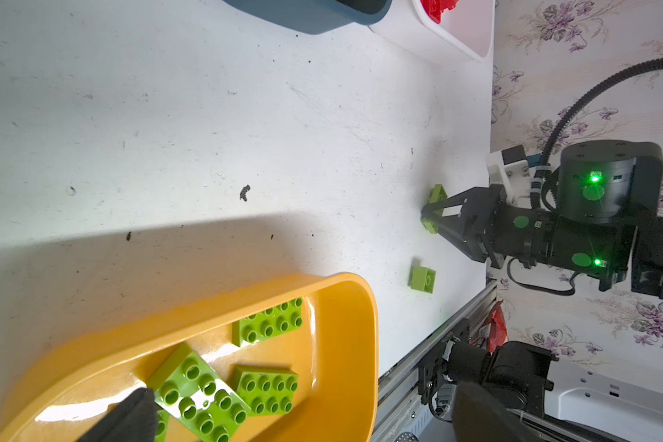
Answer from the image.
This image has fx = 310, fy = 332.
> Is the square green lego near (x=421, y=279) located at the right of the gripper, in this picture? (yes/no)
yes
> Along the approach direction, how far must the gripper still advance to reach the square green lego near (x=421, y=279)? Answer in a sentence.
Moving straight along its axis, the tool tip reaches the level of the square green lego near (x=421, y=279) after 28.6 centimetres.
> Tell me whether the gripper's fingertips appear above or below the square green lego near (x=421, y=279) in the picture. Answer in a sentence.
In the picture, the gripper's fingertips are below the square green lego near (x=421, y=279).
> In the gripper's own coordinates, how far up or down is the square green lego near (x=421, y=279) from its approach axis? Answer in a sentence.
The gripper's vertical error to the square green lego near (x=421, y=279), expressed in its own frame, is 16.4 centimetres down.
